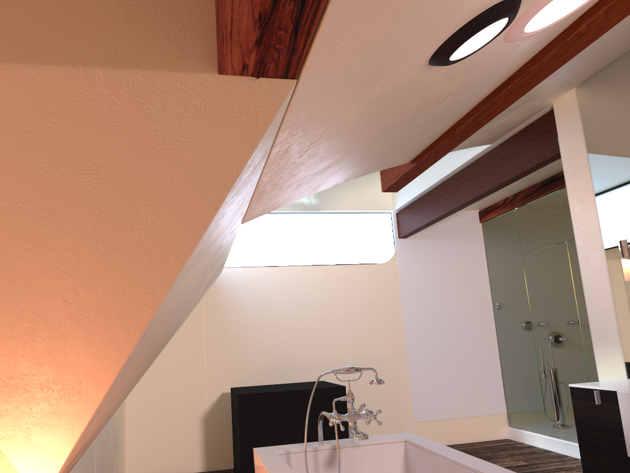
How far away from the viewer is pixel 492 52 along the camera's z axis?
1.58m

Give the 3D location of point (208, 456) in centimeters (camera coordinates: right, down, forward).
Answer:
(-102, 188, 519)

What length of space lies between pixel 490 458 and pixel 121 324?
179 inches

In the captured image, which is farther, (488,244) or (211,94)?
(488,244)

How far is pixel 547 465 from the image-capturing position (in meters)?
4.64

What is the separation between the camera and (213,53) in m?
0.86

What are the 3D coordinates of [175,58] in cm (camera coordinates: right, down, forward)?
(-22, -31, 85)

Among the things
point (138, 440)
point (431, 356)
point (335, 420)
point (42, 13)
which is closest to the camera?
point (42, 13)

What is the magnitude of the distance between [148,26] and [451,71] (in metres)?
0.96

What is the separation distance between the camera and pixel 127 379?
6.56 feet

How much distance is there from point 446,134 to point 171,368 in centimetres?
371

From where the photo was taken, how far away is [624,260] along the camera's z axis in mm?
2749

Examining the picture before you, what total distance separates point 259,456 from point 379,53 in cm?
193

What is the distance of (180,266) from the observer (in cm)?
120

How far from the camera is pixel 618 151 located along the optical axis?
2.89 meters

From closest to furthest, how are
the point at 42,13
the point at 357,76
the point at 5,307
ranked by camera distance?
the point at 42,13 → the point at 357,76 → the point at 5,307

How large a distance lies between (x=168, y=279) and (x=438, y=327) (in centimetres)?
500

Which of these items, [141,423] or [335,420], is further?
[141,423]

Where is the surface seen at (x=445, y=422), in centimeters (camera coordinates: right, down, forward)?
(138, 173, 575)

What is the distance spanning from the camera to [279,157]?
131 cm

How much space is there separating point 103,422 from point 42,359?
44.8 inches

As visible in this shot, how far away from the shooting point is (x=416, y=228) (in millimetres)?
5511
